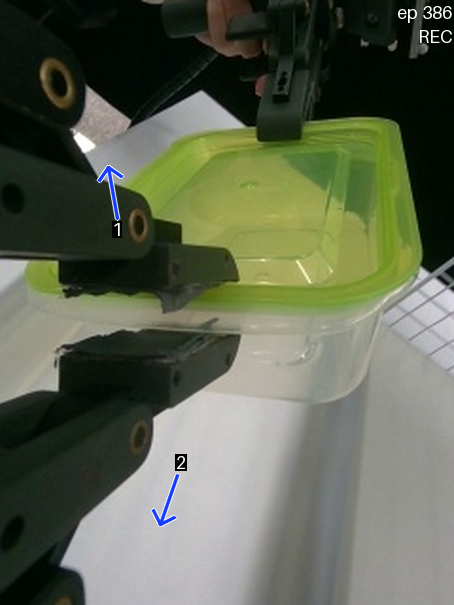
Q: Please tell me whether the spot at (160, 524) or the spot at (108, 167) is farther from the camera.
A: The spot at (108, 167).
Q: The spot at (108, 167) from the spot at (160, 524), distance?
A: Roughly 267 mm.
